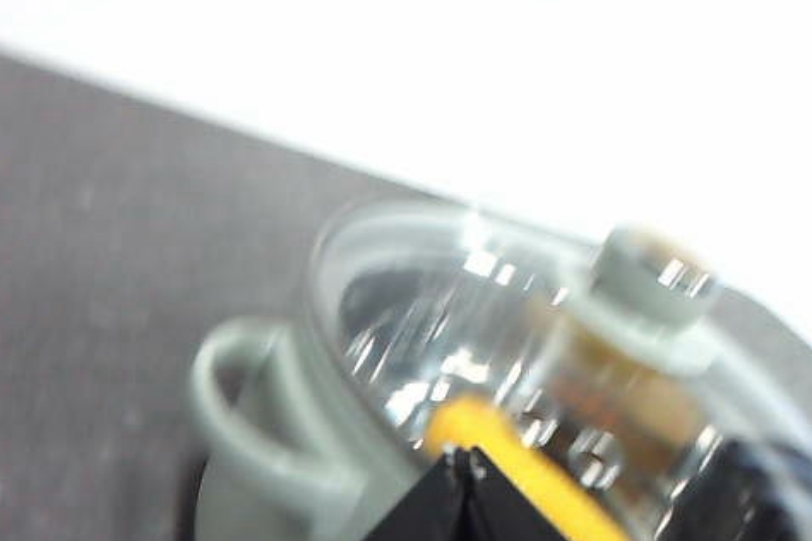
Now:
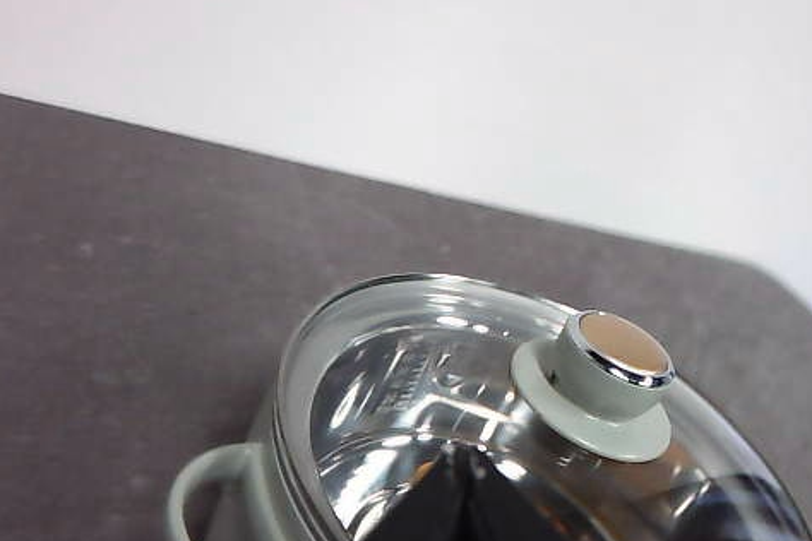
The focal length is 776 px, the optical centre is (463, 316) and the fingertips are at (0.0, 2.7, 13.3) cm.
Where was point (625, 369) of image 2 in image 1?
[669, 277]
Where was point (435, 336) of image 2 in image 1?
[457, 285]
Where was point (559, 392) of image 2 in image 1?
[603, 296]
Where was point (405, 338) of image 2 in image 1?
[427, 281]
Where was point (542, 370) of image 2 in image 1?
[582, 283]
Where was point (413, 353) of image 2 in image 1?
[434, 301]
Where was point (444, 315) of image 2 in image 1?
[467, 261]
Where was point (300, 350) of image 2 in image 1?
[328, 254]
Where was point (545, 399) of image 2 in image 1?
[588, 304]
